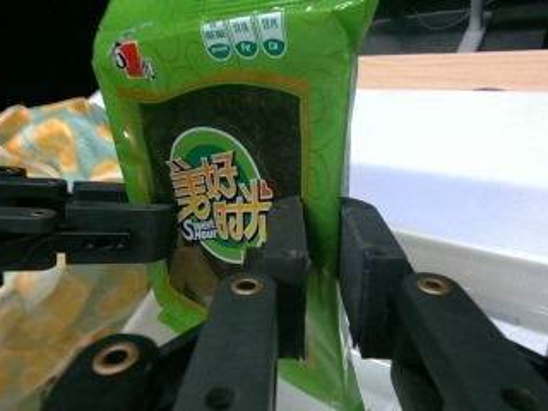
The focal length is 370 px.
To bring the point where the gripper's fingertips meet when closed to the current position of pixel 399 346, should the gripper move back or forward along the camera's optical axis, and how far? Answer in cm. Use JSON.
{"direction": "back", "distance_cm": 3.9}

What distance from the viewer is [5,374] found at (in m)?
0.204

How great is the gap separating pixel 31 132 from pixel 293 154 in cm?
29.0

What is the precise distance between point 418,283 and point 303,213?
4.0cm

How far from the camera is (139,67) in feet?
0.415

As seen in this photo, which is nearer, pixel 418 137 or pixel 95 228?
pixel 95 228

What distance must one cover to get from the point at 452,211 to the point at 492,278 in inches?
2.44

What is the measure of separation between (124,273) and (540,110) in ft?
0.993

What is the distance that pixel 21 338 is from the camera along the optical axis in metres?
0.200

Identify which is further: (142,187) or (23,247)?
(142,187)

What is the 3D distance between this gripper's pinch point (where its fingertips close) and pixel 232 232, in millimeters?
34

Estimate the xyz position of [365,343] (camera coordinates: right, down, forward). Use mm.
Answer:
(19, 29, 78)

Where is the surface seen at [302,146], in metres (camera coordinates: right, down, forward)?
(0.007, -0.015, 0.097)

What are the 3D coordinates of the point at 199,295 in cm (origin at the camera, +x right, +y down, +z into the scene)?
(-3.2, 3.9, 16.2)

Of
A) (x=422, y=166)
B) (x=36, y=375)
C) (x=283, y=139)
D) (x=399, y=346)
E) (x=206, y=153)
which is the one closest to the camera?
(x=399, y=346)

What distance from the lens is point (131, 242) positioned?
0.470 feet

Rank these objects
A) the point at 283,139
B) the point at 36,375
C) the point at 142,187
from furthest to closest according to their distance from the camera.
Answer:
the point at 36,375
the point at 142,187
the point at 283,139

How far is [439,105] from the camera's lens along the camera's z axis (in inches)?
11.44

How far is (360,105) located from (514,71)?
0.460ft

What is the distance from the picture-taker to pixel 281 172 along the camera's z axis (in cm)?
10.4

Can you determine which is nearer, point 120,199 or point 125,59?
point 125,59

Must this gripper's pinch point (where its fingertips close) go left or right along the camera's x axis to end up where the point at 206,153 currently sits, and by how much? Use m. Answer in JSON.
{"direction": "left", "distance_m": 0.035}

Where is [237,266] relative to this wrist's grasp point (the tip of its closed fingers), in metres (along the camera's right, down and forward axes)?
(-0.027, 0.017, 0.030)

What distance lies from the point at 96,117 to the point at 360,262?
0.288m

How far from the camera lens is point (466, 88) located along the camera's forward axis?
0.324 metres

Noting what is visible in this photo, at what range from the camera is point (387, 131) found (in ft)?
0.951

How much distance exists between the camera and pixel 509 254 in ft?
0.529
